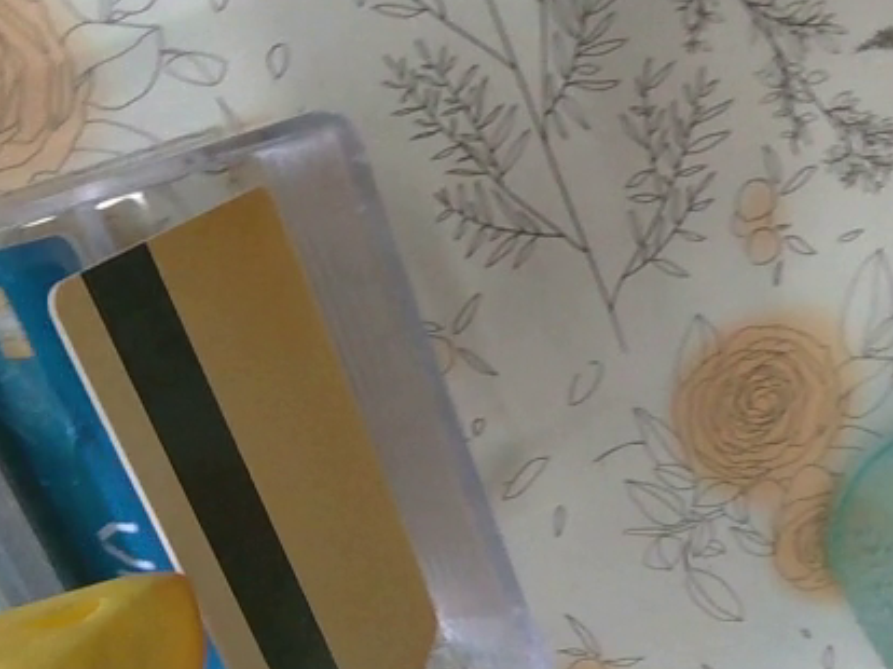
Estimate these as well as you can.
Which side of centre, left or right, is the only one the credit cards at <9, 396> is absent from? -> Right.
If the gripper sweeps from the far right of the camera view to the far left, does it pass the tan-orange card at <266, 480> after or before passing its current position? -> After.
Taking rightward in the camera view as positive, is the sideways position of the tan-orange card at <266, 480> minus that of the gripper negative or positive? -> Negative.
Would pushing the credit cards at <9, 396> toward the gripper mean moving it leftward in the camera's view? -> No.
